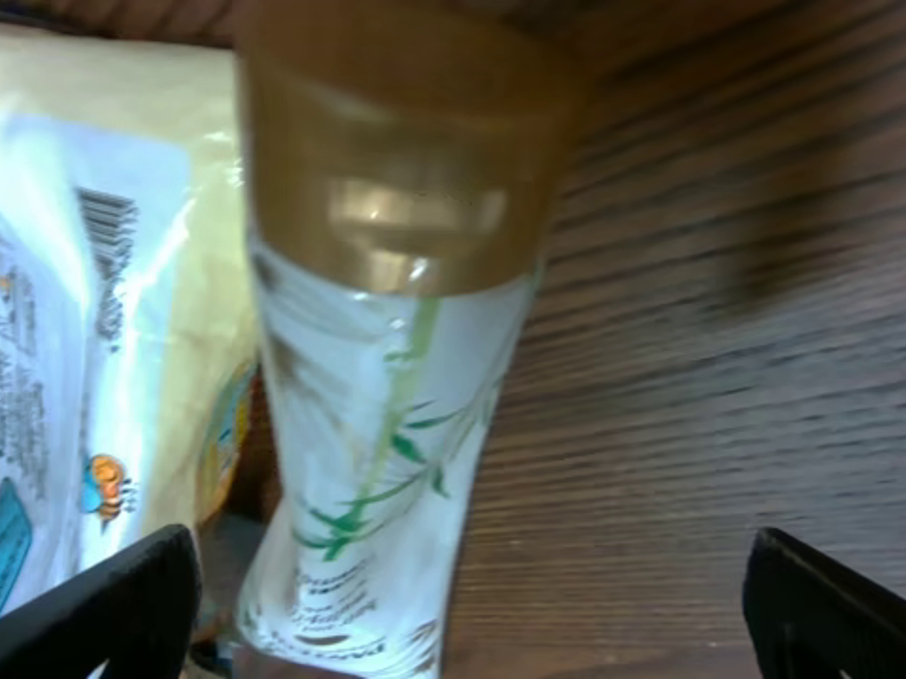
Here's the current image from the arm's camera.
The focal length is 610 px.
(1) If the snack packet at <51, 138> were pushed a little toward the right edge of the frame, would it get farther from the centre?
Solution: no
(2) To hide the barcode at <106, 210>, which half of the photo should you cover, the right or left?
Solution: left
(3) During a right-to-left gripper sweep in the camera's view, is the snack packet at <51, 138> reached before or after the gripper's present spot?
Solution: after
